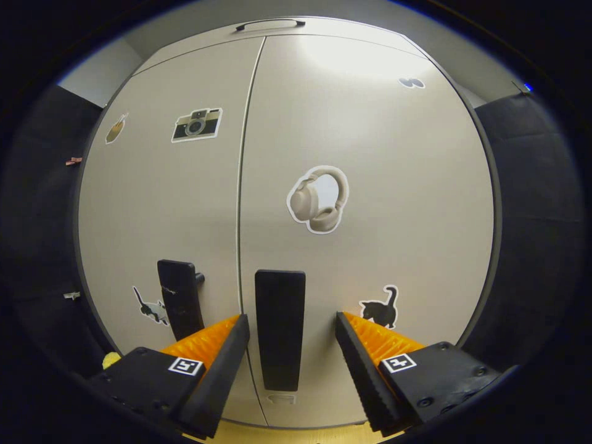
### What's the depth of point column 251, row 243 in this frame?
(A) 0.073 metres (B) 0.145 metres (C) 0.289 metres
B

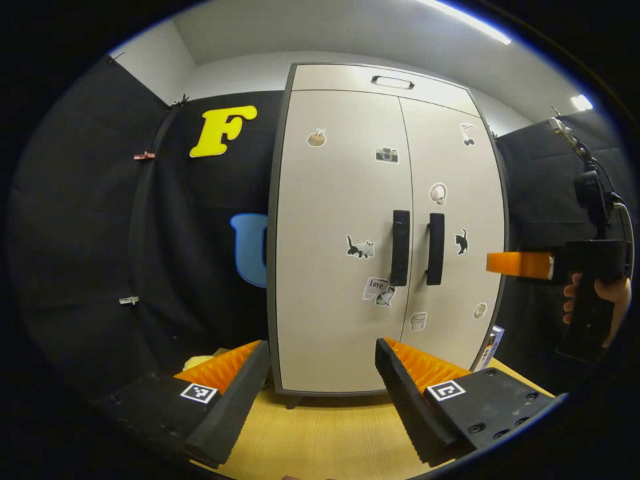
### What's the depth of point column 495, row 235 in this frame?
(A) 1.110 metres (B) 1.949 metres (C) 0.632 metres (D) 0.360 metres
D

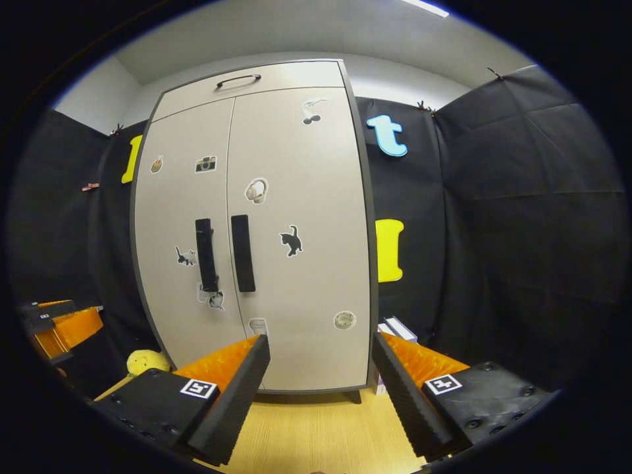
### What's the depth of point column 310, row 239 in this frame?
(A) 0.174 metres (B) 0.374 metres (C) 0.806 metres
B

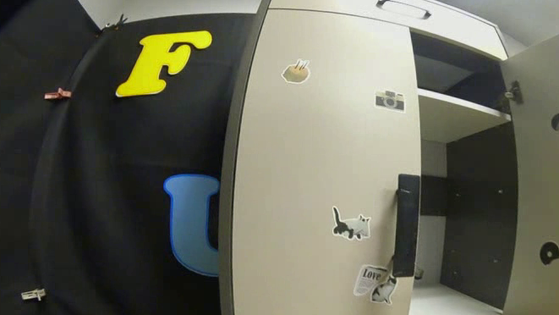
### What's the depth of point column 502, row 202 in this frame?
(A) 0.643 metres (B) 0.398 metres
B

